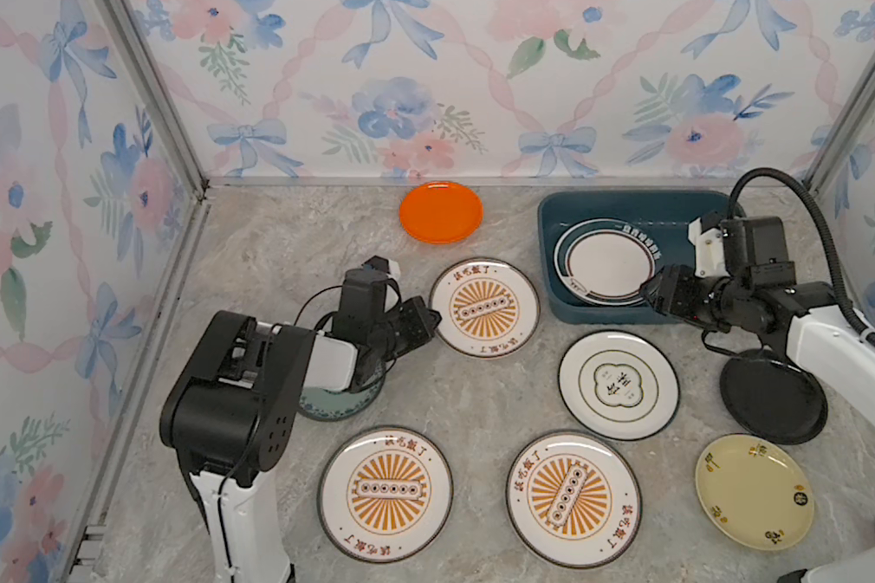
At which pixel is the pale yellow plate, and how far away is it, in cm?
(754, 492), 86.2 cm
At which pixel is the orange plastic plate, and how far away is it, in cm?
(434, 212), 118.3 cm
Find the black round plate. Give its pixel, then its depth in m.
(770, 397), 0.943 m
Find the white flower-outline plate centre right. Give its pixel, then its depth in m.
(614, 385), 0.963 m
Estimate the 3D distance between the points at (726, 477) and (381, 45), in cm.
82.3
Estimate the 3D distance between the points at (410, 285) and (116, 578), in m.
0.56
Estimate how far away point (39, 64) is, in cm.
82.2
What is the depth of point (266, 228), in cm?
115.8
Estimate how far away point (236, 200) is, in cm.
120.9
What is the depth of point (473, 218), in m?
1.16
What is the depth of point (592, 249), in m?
1.12
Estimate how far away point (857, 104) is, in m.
1.10
